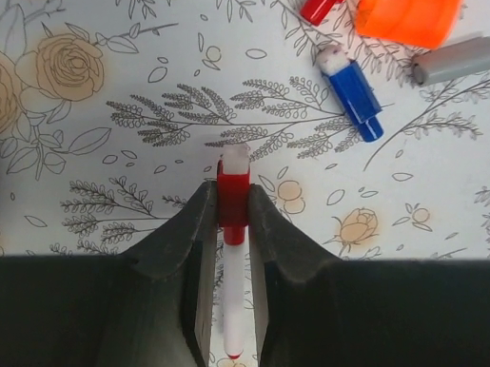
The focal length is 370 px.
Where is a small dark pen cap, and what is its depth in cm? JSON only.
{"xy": [475, 55], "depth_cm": 14.0}
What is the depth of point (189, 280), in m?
0.062
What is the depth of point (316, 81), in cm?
15.0
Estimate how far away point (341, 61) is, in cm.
13.5
